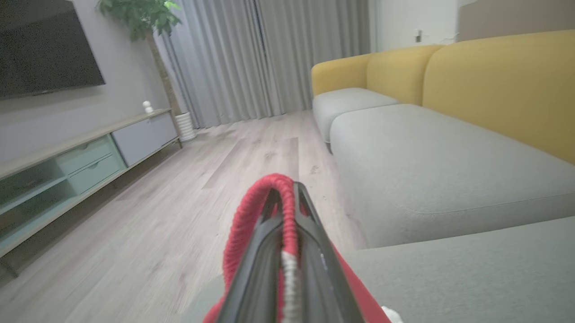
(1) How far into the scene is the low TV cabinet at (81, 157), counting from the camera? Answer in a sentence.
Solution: The camera is 1.50 metres from the low TV cabinet at (81, 157).
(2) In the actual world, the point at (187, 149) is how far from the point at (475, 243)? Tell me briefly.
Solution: Just about 2.79 metres.
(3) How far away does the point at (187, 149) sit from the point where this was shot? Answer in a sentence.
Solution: The point at (187, 149) sits about 2.67 metres away.
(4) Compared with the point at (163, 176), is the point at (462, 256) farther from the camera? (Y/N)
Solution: N
